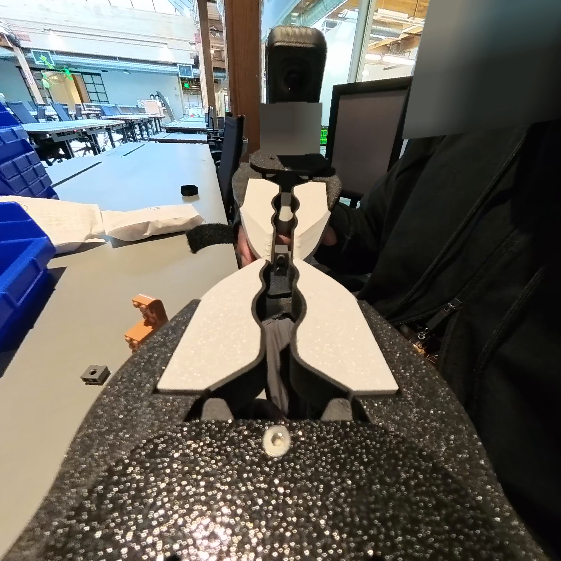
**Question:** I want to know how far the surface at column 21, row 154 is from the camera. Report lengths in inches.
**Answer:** 20.6

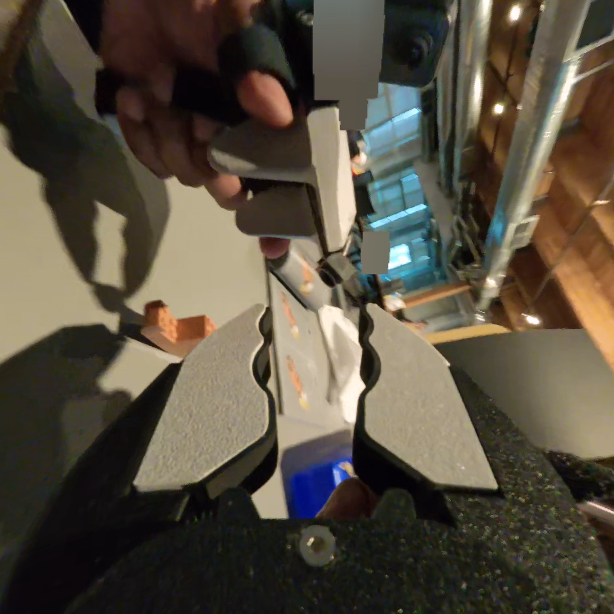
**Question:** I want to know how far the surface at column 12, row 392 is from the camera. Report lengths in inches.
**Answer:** 4.7

